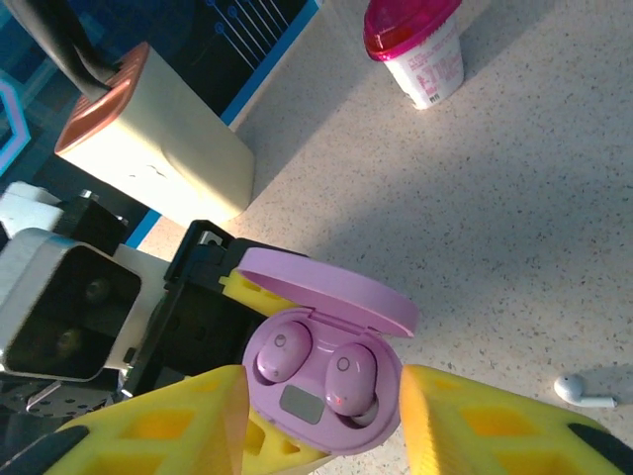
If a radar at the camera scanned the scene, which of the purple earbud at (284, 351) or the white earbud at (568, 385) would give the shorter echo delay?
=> the purple earbud
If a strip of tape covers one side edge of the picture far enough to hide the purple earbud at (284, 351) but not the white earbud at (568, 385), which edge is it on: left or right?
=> left
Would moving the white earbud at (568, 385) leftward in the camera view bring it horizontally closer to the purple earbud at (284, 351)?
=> yes
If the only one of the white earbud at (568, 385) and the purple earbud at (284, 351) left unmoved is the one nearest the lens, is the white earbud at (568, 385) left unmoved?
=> no
